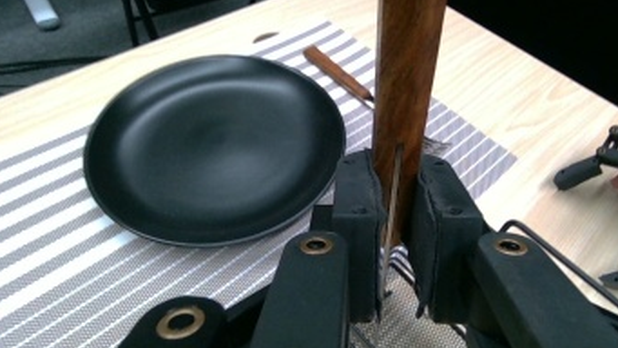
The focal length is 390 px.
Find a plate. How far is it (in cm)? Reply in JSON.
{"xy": [216, 145], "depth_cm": 35.0}
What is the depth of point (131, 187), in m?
0.310
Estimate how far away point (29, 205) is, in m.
0.304
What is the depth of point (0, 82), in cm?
118.4
